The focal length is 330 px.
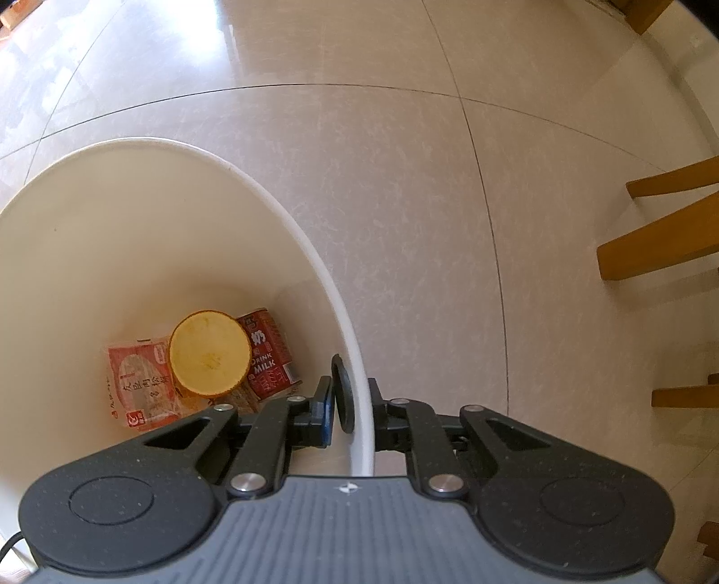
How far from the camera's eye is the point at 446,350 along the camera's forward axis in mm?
366

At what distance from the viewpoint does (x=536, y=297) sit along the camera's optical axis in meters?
0.388

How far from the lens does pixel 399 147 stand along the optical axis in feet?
1.262

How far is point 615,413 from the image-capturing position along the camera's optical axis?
0.393 m

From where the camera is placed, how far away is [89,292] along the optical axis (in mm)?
169

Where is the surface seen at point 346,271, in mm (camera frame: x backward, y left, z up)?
(-361, 1, 49)

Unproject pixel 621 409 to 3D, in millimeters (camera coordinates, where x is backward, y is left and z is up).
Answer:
(-396, -458, -157)

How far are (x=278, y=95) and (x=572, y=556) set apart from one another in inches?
19.55

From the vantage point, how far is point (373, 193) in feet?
1.226

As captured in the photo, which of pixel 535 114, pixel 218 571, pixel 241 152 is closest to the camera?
pixel 218 571

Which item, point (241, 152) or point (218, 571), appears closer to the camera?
point (218, 571)

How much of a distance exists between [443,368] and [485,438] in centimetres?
30.1

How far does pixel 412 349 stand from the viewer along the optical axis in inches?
14.22

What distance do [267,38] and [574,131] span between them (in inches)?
22.20

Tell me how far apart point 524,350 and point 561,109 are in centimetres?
47.7

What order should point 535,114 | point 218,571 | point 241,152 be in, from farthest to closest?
1. point 535,114
2. point 241,152
3. point 218,571

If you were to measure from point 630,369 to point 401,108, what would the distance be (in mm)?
554

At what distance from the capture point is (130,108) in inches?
13.70

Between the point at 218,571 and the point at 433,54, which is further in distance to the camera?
the point at 433,54

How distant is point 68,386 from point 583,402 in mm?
581

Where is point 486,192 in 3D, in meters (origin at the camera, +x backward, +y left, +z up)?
(-0.394, -0.186, 0.164)

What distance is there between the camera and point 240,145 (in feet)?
1.184
